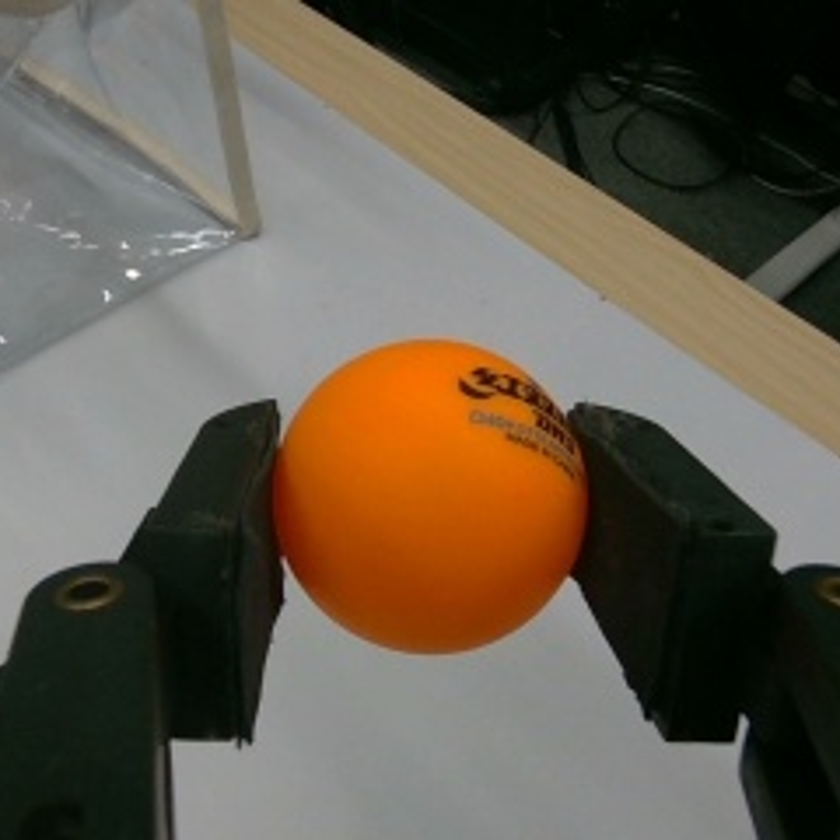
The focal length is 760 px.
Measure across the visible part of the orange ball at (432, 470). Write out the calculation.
Real size ≈ 3.6 cm
Edge pixels: (432, 341), (432, 652)
Size in the image = 652 - 341 = 311 px
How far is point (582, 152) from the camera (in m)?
1.557
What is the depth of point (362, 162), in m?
0.411
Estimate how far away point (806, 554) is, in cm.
28.8
